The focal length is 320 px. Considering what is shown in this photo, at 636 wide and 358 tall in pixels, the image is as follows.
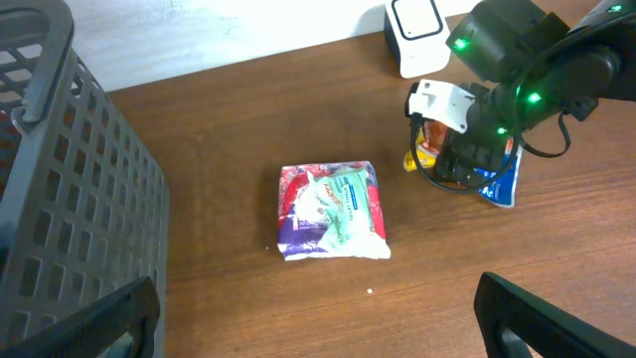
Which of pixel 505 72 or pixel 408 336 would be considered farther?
pixel 408 336

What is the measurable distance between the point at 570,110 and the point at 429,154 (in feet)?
0.549

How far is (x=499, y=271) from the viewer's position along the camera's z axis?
407mm

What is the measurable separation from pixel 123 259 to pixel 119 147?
12.5 centimetres

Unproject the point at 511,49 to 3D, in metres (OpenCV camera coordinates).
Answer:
(0.171, -0.116, 0.284)

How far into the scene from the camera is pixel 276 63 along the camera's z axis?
2.065 feet

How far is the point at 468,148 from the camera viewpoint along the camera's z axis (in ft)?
1.236

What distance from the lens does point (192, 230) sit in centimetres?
47.9

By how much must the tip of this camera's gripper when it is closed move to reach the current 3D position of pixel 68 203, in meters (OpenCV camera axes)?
(-0.206, -0.015, 0.168)

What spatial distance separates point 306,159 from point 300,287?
198 mm

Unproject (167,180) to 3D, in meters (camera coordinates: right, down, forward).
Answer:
(-0.248, 0.001, 0.526)

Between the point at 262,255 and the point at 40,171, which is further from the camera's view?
the point at 262,255

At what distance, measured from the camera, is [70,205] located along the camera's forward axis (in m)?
0.265

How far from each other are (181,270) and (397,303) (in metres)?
0.296

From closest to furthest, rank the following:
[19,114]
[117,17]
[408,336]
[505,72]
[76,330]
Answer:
[76,330], [19,114], [505,72], [408,336], [117,17]

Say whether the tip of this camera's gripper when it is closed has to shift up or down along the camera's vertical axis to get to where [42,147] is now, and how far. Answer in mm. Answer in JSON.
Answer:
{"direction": "up", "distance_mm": 57}

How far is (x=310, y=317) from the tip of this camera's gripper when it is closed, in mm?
340

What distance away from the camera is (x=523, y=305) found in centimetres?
7.5

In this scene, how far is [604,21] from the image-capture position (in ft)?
0.718

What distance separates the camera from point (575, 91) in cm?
24.4

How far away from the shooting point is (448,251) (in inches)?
16.79

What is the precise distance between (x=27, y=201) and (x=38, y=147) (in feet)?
0.138

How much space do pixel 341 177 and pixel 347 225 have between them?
0.205 ft

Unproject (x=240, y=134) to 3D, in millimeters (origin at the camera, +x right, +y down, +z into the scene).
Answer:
(-134, -78, 555)

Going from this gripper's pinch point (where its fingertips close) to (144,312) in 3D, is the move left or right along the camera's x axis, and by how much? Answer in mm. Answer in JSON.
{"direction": "left", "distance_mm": 47}

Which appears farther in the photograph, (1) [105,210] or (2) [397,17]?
(2) [397,17]

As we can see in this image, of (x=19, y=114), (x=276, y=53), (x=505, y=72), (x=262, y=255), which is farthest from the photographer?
(x=276, y=53)
